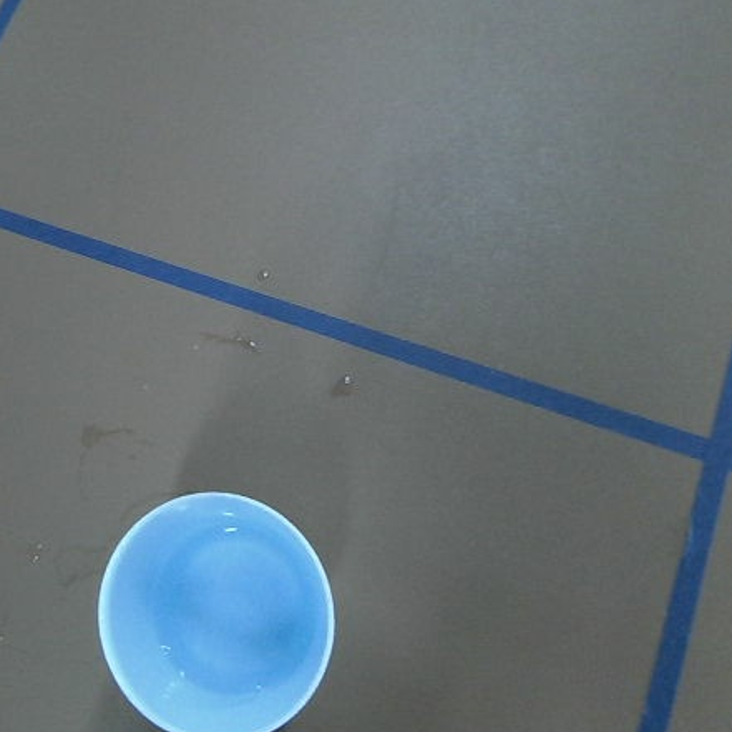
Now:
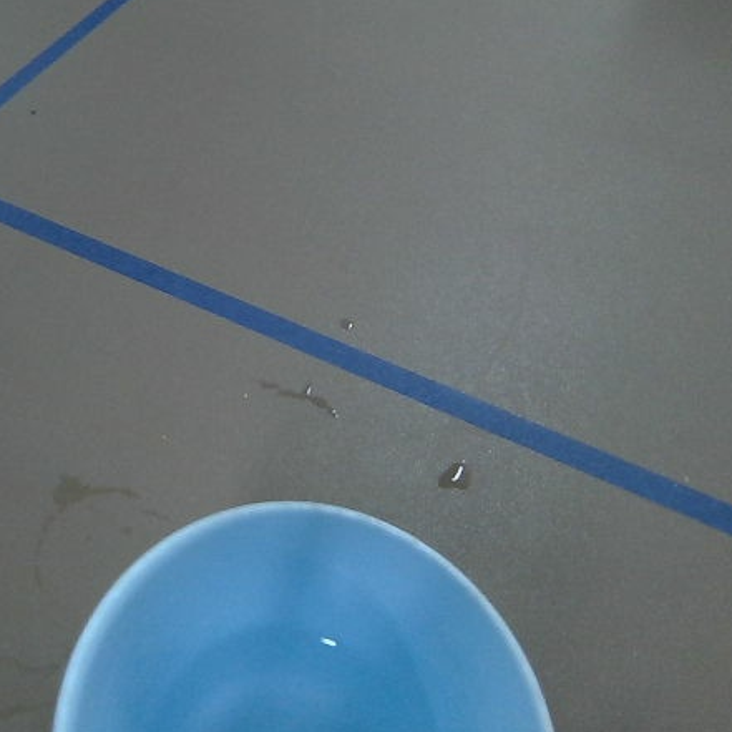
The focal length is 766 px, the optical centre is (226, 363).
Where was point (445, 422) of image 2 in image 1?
[335, 346]
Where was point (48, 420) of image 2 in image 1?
[66, 387]
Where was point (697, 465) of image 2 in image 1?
[510, 352]
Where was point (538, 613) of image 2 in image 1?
[394, 474]
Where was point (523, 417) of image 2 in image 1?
[390, 333]
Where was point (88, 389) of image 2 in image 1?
[88, 359]
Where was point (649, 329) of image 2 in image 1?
[488, 242]
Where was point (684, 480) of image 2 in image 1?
[499, 365]
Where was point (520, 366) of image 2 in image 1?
[389, 291]
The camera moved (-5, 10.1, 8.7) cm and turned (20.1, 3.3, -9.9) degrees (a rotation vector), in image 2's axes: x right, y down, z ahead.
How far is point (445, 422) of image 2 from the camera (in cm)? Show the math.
Same point in image 1: (335, 346)
Lens distortion: small
With the camera's turn undone = (335, 346) rotated by (-20.1, -3.3, 9.9) degrees = (272, 639)
Disparity in y = 639 - 422 = 217 px
Pixels from centre = 639 - 363 = 276 px
Depth = (focal length × move down - pixels from centre × move ahead) / disparity = (766 × 10.1 - 276 × 8.7) / 217 = (7736.6 - 2401.2) / 217 = 5335.4 / 217 = 24.6 cm
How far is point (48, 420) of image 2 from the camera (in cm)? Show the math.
Same point in image 1: (66, 387)
Lens distortion: small
With the camera's turn undone = (66, 387) rotated by (-20.1, -3.3, 9.9) degrees = (-20, 636)
Disparity in y = 636 - 420 = 216 px
Pixels from centre = 636 - 363 = 273 px
Depth = (focal length × move down - pixels from centre × move ahead) / disparity = (766 × 10.1 - 273 × 8.7) / 216 = (7736.6 - 2375.1) / 216 = 5361.5 / 216 = 24.8 cm
